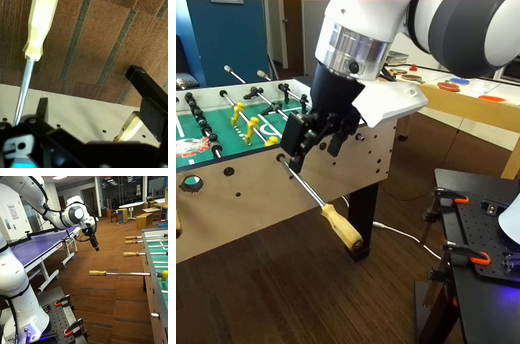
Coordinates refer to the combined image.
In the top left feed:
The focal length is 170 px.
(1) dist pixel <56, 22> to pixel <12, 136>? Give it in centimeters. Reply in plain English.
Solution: The Euclidean distance from pixel <56, 22> to pixel <12, 136> measures 110.2 centimeters.
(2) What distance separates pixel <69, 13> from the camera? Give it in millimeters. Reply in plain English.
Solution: Looking through the camera, pixel <69, 13> is about 1098 millimeters away.
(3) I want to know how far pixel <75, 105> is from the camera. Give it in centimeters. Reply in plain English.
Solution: Pixel <75, 105> is at a depth of 68.4 centimeters.
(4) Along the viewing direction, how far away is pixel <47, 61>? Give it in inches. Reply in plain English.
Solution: From the lens, pixel <47, 61> is about 49.5 inches away.
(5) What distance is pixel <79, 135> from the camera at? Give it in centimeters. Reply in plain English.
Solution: Along the camera's viewing axis, pixel <79, 135> is 56.2 centimeters out.
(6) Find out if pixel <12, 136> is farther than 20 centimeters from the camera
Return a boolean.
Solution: False
